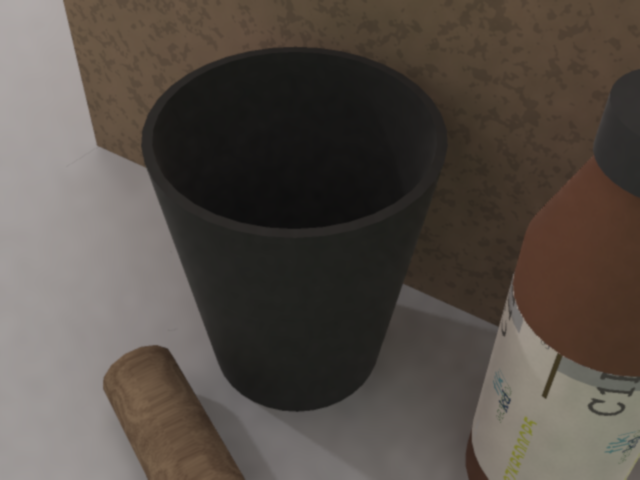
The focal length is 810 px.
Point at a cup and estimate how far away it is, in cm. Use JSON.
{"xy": [295, 173], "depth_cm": 28.1}
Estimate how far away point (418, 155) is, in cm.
24.2
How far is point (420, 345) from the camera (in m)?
0.294
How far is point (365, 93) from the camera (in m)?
0.255
